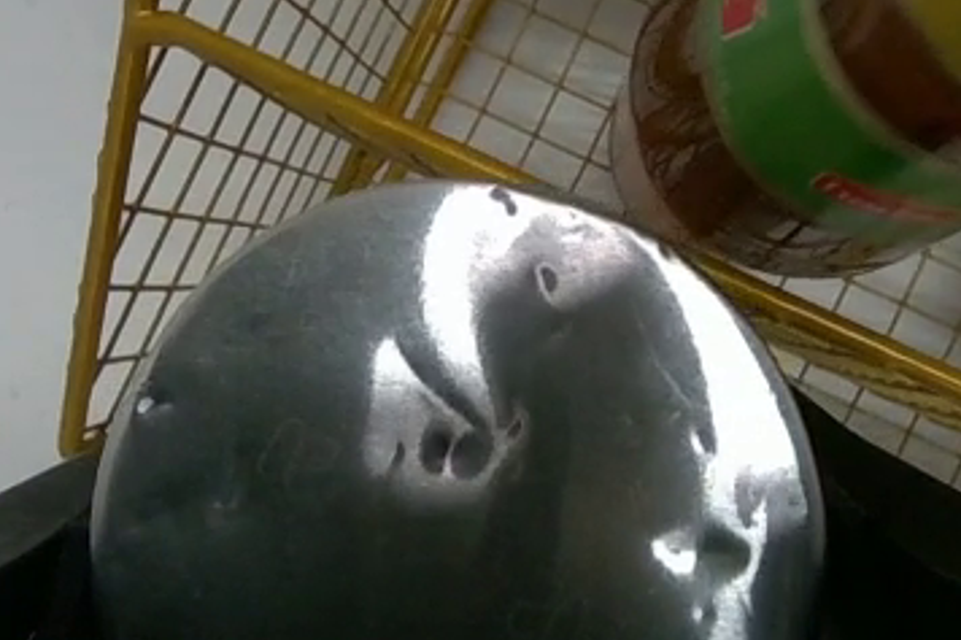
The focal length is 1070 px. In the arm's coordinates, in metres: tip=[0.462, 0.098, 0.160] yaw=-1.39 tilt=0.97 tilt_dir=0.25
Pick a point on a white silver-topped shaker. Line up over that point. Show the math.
White silver-topped shaker: pixel (457, 527)
Going straight down, the gripper lands at: (497, 372)
Gap right in the picture ≈ 0.006 m, ignoring height (the point only appears left of the landing spot because of the viewpoint)
Gap up in the picture ≈ -0.009 m
Picture right, in the arm's axes = (cos(yaw), sin(yaw)) = (cos(-1.39), sin(-1.39)) = (0.180, -0.984)
Picture up, in the arm's axes = (-sin(yaw), cos(yaw)) = (0.984, 0.180)
Move = gap right · picture right + gap up · picture up = 0.006 · (0.180, -0.984) + (-0.009) · (0.984, 0.180) = (-0.008, -0.008) m
Target = tip + move = (0.462, 0.098) + (-0.008, -0.008) = (0.454, 0.090) m
Length of the move = √((-0.008)² + (-0.008)²) = 0.011 m
Already lined up (within 0.02 m)? 0.011 < 0.02, so yes
